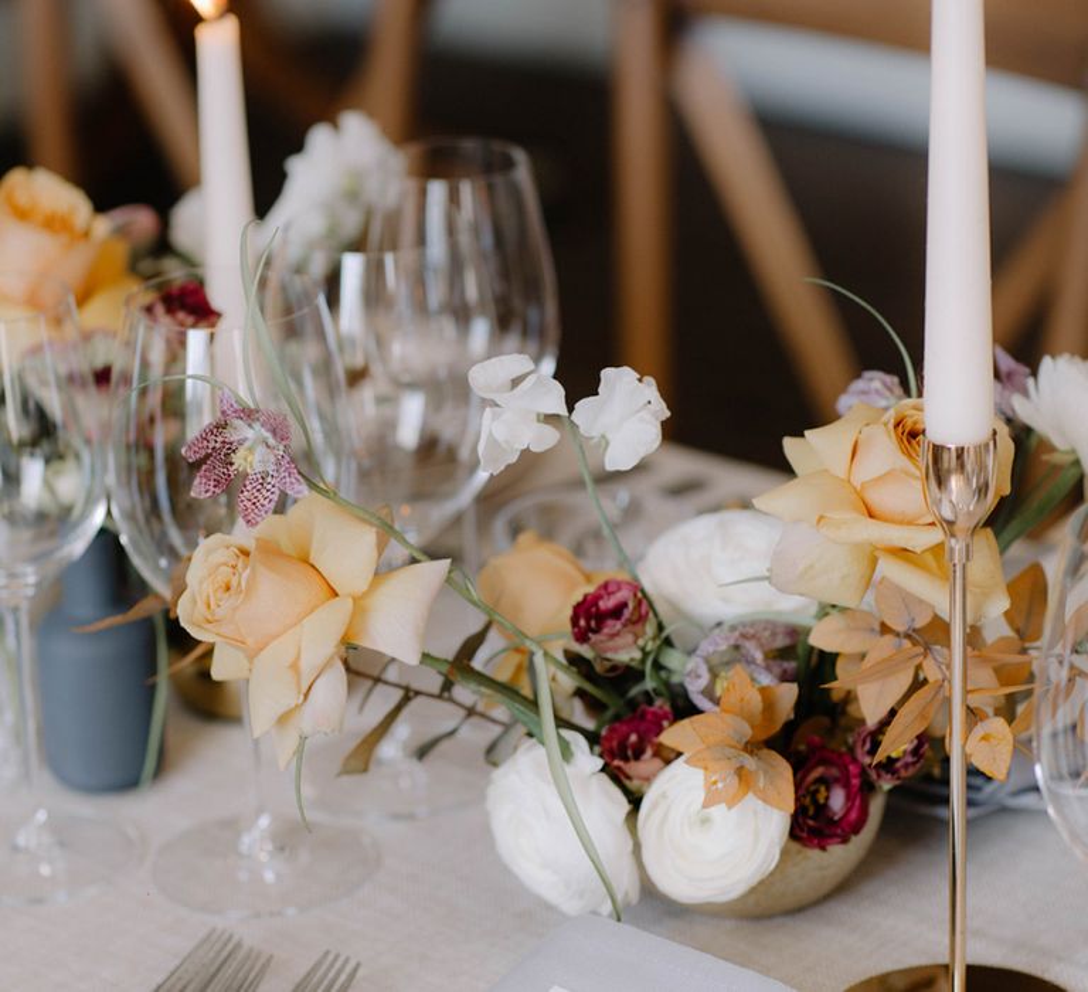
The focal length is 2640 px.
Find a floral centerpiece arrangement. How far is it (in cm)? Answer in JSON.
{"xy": [660, 641], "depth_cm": 118.7}
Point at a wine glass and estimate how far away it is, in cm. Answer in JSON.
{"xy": [177, 527], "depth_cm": 123.7}
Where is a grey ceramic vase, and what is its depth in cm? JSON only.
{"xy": [95, 678], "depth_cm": 133.7}
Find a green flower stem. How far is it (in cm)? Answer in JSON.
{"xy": [469, 593], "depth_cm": 113.0}
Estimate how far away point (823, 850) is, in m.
1.186
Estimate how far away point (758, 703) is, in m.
1.150
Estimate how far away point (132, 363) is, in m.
1.222
